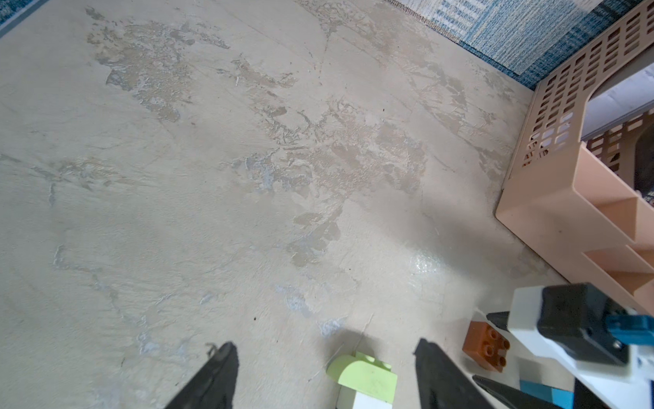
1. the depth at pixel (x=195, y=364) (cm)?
I'd estimate 19.3 cm.
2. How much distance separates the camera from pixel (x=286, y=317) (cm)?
About 22.0 cm.
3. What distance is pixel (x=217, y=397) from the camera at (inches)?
3.0 in from the camera.
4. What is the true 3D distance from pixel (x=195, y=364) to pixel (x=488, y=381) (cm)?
Roughly 24.7 cm in a straight line.
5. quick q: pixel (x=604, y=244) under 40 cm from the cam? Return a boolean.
true
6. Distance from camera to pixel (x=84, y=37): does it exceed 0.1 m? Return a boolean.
true
